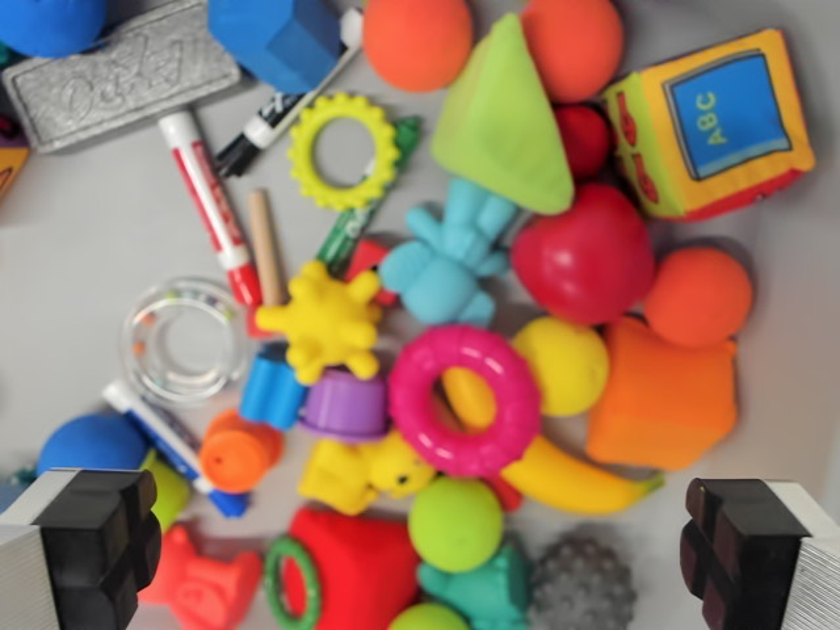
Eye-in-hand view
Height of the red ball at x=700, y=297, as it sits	4.7 cm.
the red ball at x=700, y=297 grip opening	5.2 cm.
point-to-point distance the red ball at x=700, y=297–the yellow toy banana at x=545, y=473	13.7 cm.
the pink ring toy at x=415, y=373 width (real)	8.8 cm.
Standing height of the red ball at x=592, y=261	6.3 cm.
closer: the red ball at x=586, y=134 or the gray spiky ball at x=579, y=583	The red ball.
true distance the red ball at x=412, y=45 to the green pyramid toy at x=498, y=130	6.5 cm.
